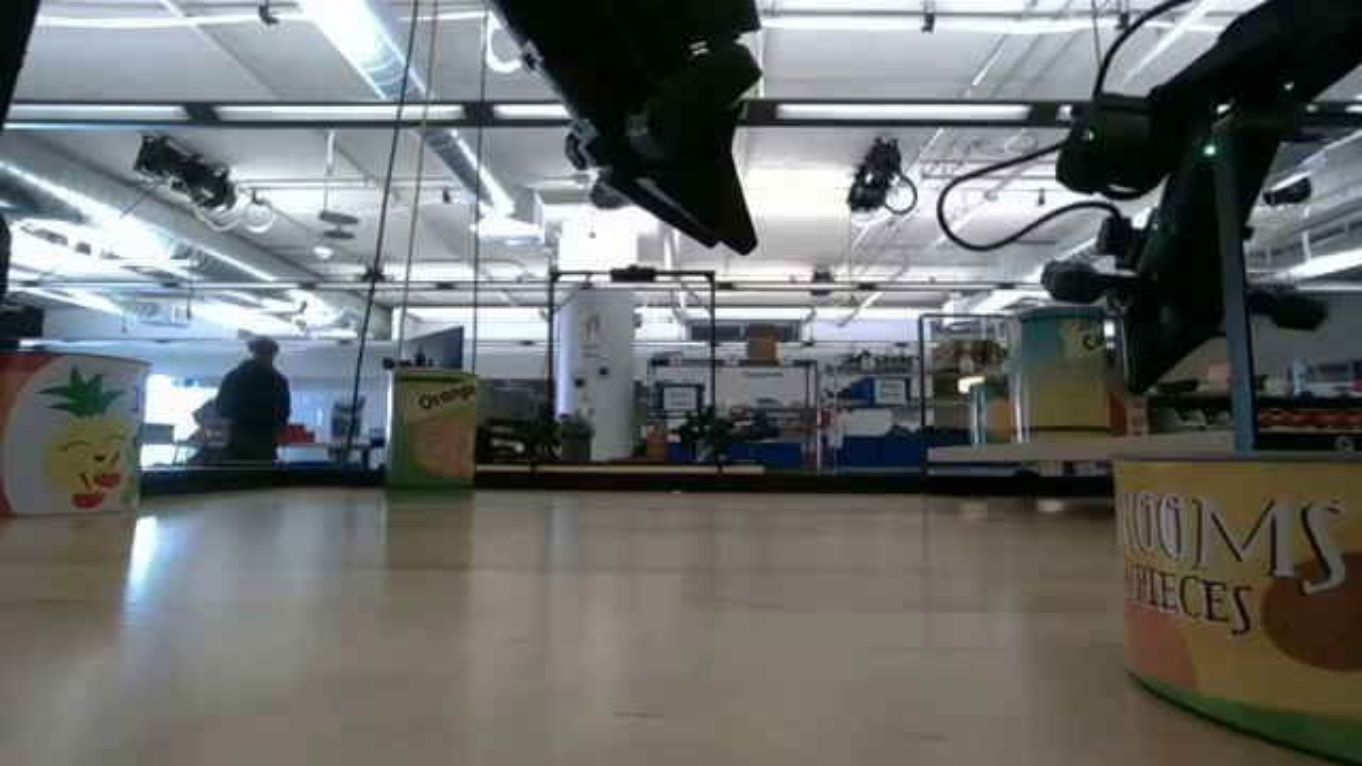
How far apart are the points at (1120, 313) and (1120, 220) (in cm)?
9.3
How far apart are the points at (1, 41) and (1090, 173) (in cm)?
71.9
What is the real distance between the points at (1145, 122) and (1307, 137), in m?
0.096
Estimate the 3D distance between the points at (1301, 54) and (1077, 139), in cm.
13.4
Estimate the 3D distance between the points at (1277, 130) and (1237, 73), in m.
0.046
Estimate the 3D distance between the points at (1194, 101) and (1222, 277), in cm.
12.7
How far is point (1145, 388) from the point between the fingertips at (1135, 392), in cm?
1.1
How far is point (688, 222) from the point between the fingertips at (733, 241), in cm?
3.2
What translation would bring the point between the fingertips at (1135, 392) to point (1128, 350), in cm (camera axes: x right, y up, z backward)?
-1.1, 3.5, 0.8
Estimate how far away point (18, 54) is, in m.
0.390
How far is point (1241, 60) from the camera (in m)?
0.460
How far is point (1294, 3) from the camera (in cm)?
44.7
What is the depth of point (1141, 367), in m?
0.550
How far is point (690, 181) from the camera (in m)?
0.340
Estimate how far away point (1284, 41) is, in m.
0.443
